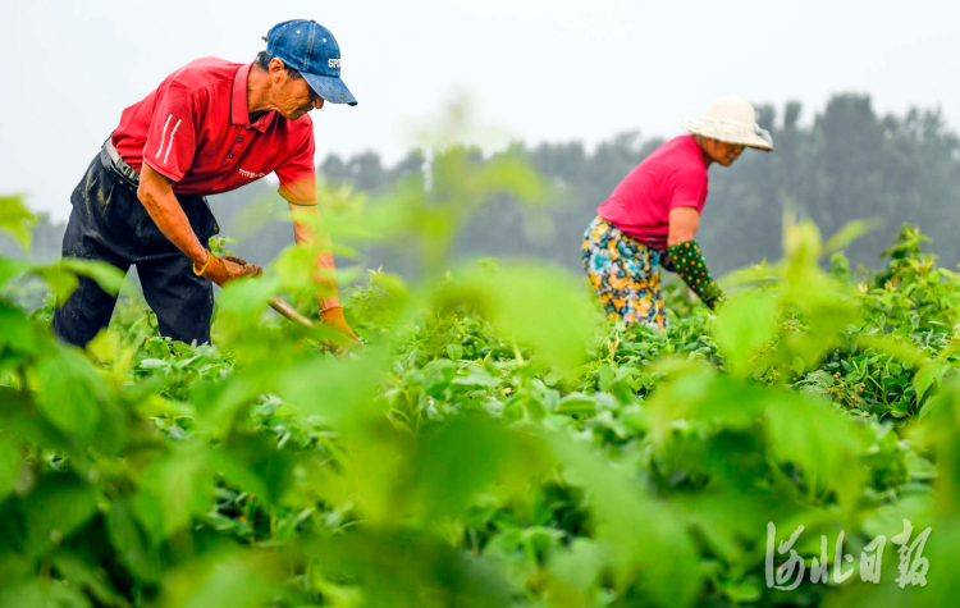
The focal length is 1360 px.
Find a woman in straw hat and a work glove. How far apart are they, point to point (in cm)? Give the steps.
Woman in straw hat: at (666, 215), depth ~ 443.9 cm
Work glove: at (227, 269), depth ~ 318.6 cm
Gap in the image plane ~ 121.6 cm
Depth gap = 443.9 - 318.6 = 125.3 cm
Distance = sqrt(gap in the image plane**2 + depth gap**2) = sqrt(121.6**2 + 125.3**2) = 174.6 cm
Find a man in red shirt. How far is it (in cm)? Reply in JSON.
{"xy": [192, 167], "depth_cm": 363.2}
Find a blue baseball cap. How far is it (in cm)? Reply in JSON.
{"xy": [311, 56], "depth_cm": 337.3}
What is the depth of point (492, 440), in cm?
176.4
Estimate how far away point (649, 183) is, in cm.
441.0
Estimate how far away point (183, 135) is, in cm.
342.5
